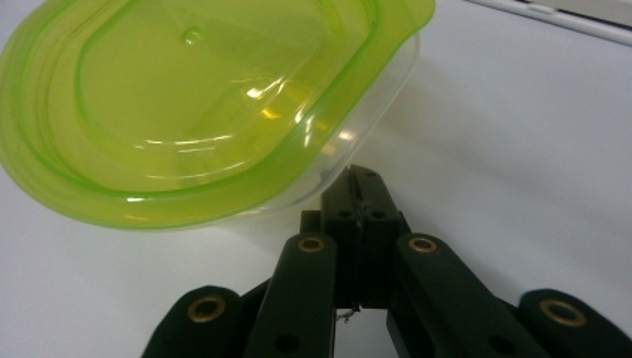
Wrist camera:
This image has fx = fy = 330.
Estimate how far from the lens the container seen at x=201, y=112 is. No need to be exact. around 14cm
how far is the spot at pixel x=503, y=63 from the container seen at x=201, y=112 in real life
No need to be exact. around 13cm
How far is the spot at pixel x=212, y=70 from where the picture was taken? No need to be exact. around 16cm
